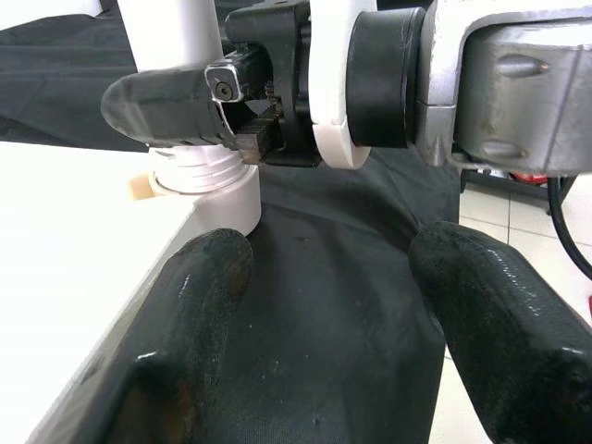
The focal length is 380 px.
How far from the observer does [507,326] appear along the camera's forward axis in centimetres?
6.1

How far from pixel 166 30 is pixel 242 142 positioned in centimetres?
5.8

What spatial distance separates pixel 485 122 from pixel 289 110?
5.6 centimetres

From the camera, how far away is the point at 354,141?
0.392 ft

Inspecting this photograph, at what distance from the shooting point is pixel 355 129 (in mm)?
114

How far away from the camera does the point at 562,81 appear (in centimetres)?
7.9

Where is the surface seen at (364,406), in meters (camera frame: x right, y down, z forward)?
(0.026, 0.074, 0.149)

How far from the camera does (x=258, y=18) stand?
11.5 centimetres

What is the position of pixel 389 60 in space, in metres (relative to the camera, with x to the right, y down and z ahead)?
(0.025, -0.045, 0.103)

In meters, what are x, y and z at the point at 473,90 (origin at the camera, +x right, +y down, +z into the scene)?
(0.043, -0.033, 0.093)

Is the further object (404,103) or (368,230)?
(368,230)

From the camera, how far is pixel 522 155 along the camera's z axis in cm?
9.3

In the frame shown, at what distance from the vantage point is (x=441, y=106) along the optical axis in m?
0.10

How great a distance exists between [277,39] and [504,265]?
0.09 m

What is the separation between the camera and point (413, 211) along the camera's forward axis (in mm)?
242

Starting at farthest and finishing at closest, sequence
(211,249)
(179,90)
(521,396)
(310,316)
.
(310,316) → (179,90) → (211,249) → (521,396)

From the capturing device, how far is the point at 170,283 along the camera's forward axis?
70mm

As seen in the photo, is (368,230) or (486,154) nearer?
(486,154)

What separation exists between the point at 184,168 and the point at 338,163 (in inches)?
3.04

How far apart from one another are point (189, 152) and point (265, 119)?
0.05 metres

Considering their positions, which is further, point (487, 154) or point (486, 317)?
point (487, 154)

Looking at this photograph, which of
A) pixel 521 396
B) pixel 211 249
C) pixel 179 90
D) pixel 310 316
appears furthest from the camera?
pixel 310 316
